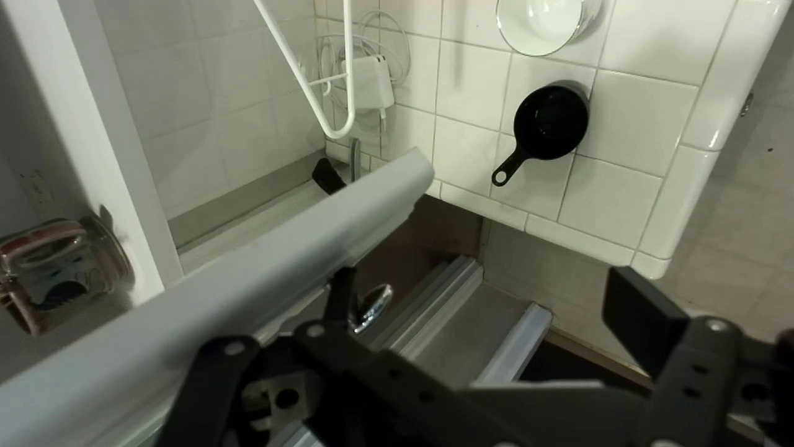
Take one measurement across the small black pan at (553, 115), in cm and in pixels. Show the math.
Physical span ~ 8.1 cm
Edges: (521, 102), (549, 159)
Apparent span = sqrt((549 - 521)**2 + (159 - 102)**2) = 64 px
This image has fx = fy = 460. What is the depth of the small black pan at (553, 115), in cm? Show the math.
Distance = focal length * physical span / apparent span = 460 * 8.1 / 64 = 58.2 cm
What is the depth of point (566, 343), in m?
2.03
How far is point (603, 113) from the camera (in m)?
0.57
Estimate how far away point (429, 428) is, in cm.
7.6
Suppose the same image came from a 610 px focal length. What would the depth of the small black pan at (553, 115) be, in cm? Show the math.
Distance = focal length * physical span / apparent span = 610 * 8.1 / 64 = 77.2 cm
